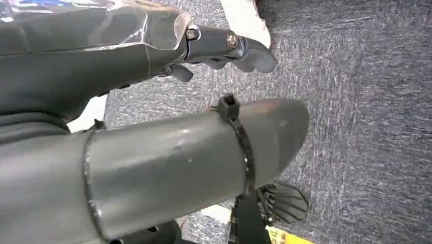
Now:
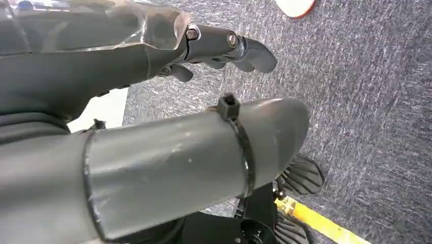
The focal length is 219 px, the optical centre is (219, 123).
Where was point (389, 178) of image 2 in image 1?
[366, 192]
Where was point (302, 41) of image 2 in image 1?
[266, 78]
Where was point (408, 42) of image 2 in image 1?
[352, 71]
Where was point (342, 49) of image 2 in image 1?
[300, 81]
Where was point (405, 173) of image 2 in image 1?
[378, 184]
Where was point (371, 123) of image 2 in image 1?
[338, 142]
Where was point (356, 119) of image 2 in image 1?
[325, 141]
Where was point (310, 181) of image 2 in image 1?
[295, 207]
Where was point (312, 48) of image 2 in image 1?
[275, 83]
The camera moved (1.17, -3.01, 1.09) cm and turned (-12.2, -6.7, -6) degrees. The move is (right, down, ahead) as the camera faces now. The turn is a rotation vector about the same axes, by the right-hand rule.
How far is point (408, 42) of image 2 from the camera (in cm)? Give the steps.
Match in image 1: (352, 71)
Lens distortion: small
Without the rotation = (352, 71) rotated by (12.2, 6.7, 6) degrees = (410, 30)
Parallax in y = 30 - 42 = -12 px
Pixels from centre = 30 - 123 = -93 px
Depth = (focal length × move down - pixels from centre × move ahead) / parallax = (219 × (-3.01) - (-93) × 1.09) / (-12) = (-659.19 - (-101.37)) / (-12) = -557.82 / (-12) = 46.5 cm
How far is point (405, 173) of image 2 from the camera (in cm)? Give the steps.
Match in image 1: (378, 184)
Lens distortion: small
Without the rotation = (378, 184) rotated by (12.2, 6.7, 6) degrees = (407, 158)
Parallax in y = 158 - 173 = -15 px
Pixels from centre = 158 - 123 = 35 px
Depth = (focal length × move down - pixels from centre × move ahead) / parallax = (219 × (-3.01) - 35 × 1.09) / (-15) = (-659.19 - 38.15) / (-15) = -697.34 / (-15) = 46.5 cm
